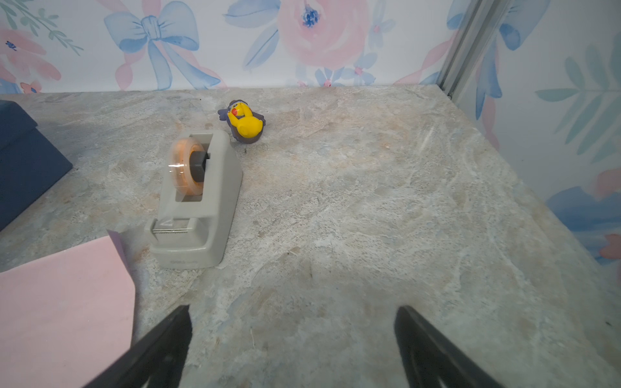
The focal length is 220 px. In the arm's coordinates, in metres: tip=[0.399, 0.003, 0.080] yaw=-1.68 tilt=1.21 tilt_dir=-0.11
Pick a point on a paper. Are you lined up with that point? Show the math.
Paper: at (68, 295)
Going straight down, the gripper lands at: (294, 350)
Offset right in the picture ≈ -0.176 m
Offset up in the picture ≈ 0.035 m
Picture right, in the arm's axes = (cos(yaw), sin(yaw)) = (cos(-1.68), sin(-1.68)) = (-0.109, -0.994)
Picture up, in the arm's axes = (-sin(yaw), cos(yaw)) = (0.994, -0.109)
Move = offset right × picture right + offset up × picture up = -0.176 × (-0.109, -0.994) + 0.035 × (0.994, -0.109) = (0.054, 0.171) m
Goal = tip + move = (0.399, 0.003) + (0.054, 0.171) = (0.453, 0.174) m
Length of the move = √(0.054² + 0.171²) = 0.179 m
Lined up (within 0.02 m)? 0.179 ≥ 0.02, so no
